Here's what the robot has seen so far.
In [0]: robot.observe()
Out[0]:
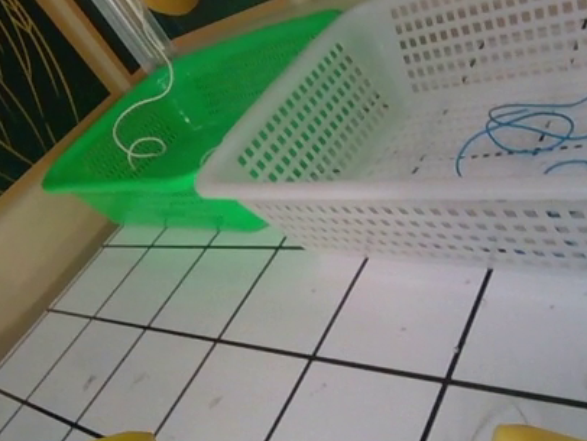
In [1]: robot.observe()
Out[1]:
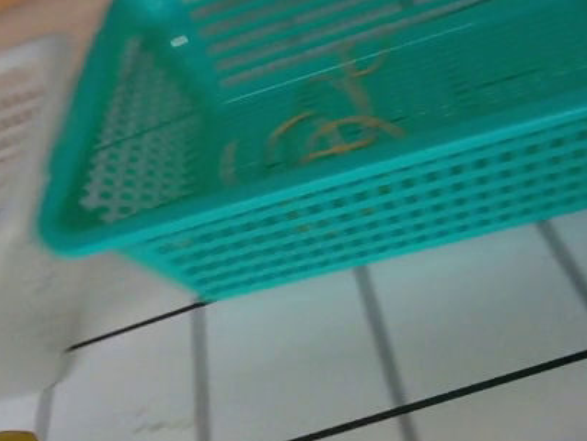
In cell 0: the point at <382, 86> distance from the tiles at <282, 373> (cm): 29.3
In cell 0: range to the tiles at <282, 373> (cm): 38.3
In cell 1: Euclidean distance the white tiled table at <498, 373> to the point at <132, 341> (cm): 20.8
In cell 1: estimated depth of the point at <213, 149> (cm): 41.9
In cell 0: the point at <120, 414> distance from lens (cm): 44.3
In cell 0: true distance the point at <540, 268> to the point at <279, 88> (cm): 25.9
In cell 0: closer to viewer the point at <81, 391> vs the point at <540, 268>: point at <540, 268>
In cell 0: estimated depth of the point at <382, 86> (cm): 54.1
